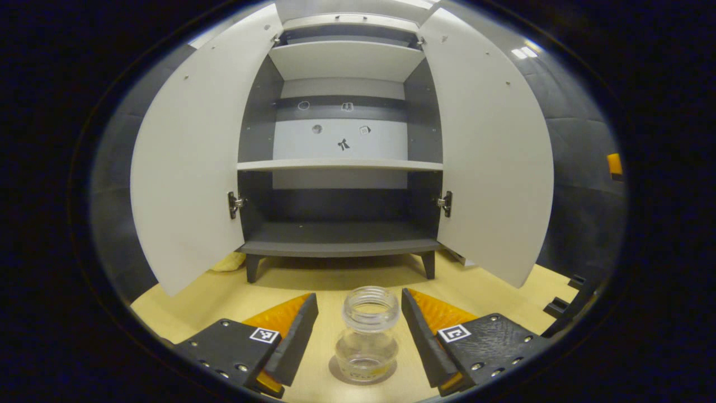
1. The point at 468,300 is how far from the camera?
Approximately 0.321 m.
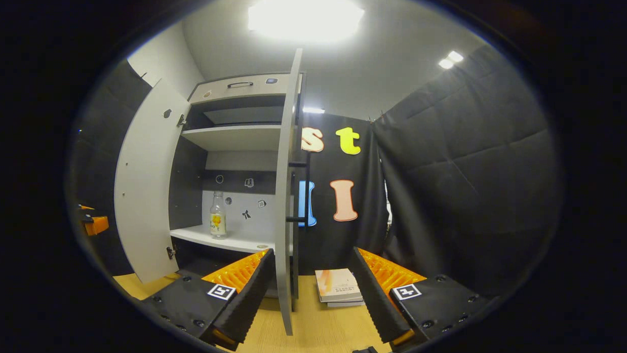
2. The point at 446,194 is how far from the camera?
Approximately 0.562 m.
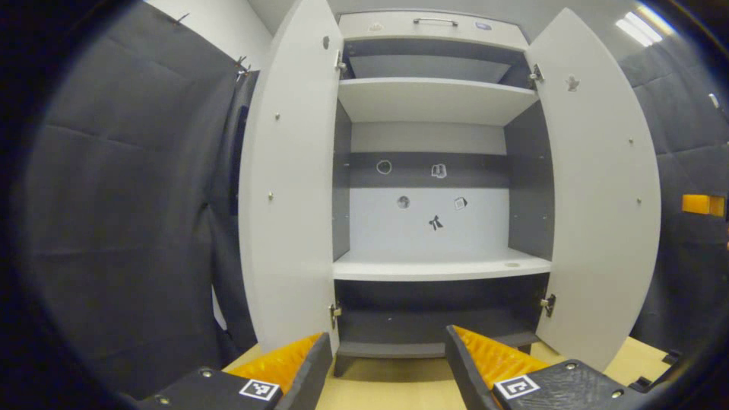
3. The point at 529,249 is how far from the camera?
Approximately 0.543 m.
